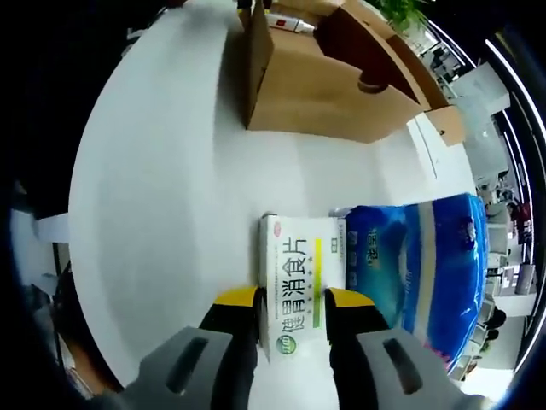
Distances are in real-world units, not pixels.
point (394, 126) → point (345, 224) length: 5.0 inches
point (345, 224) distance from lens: 5.5 inches
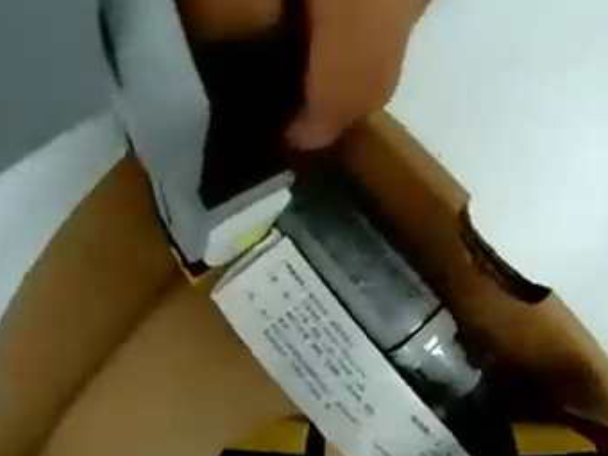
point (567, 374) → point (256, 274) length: 3.7 inches
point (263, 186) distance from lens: 2.9 inches
